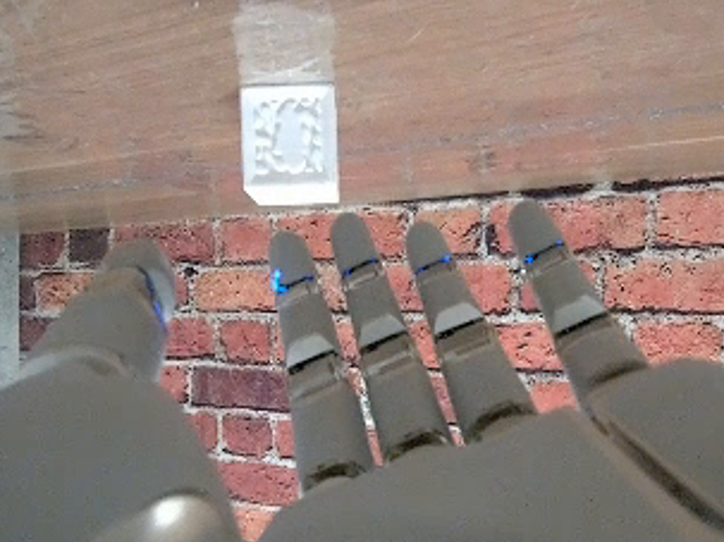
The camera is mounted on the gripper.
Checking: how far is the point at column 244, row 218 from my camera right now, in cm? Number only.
79.8
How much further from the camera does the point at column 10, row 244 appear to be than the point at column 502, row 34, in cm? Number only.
69.2
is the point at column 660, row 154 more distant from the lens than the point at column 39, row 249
No.
